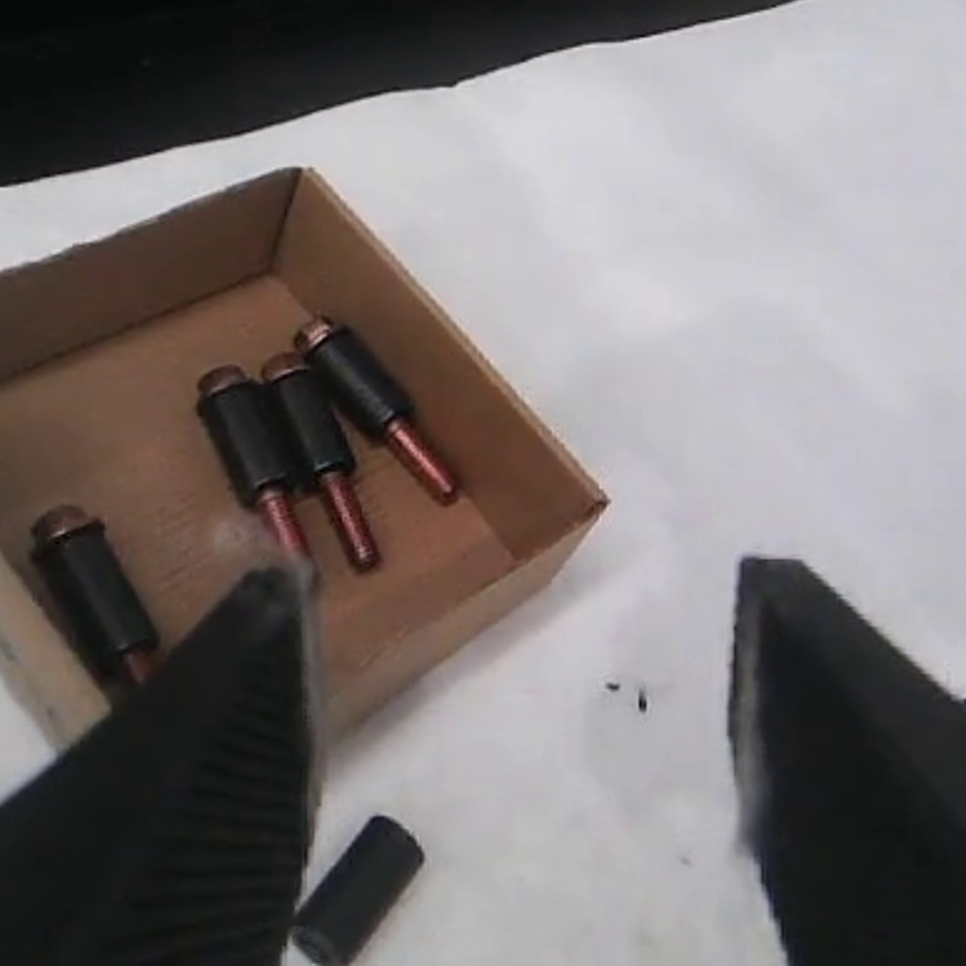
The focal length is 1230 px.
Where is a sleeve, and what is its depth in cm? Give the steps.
Pixel: (358, 894)
Edges: (329, 872), (386, 916)
Size in pixels = sqrt((386 - 329)^2 + (916 - 872)^2) = 72 px
Real size ≈ 1.7 cm
Depth = focal length * real size / size in pixels = 1230 * 1.7 / 72 = 29.0 cm
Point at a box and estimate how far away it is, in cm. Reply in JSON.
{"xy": [465, 395], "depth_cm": 37.4}
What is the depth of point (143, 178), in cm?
43.5
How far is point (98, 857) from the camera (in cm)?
7.1
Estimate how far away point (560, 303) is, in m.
0.46
